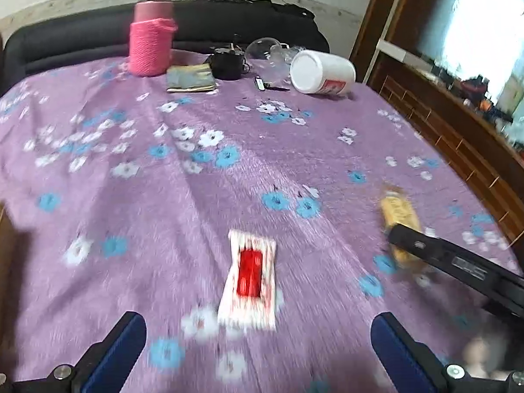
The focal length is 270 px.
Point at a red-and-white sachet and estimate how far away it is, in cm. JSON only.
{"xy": [250, 280], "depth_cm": 18.5}
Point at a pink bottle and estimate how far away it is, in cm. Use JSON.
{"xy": [152, 35], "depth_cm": 33.2}
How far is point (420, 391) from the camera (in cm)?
6.3
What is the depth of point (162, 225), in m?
0.203
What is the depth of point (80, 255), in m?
0.165
